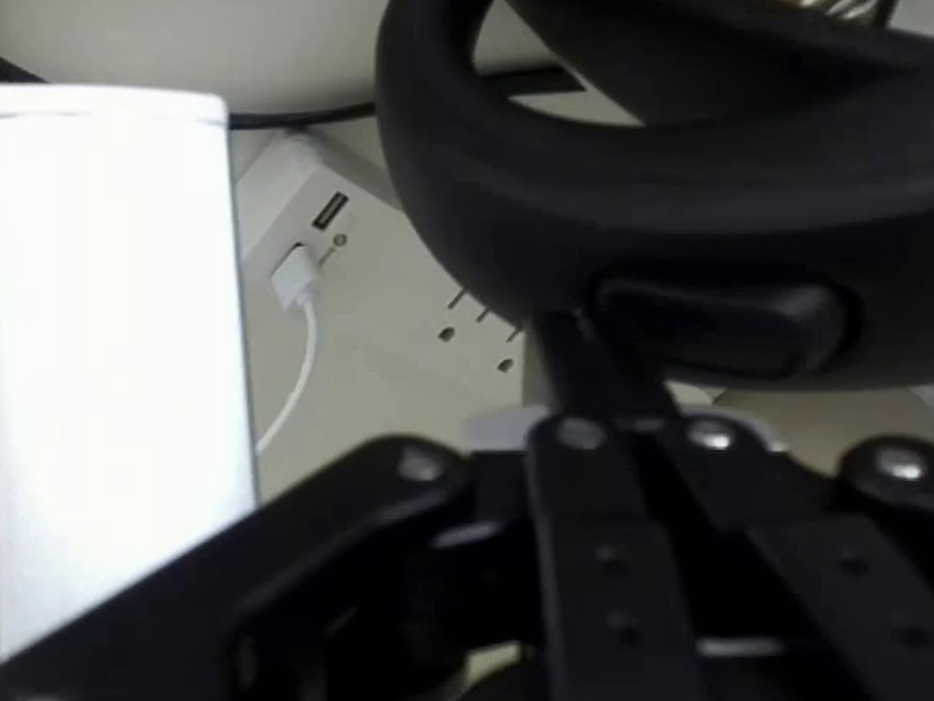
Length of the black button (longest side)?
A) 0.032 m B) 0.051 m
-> A
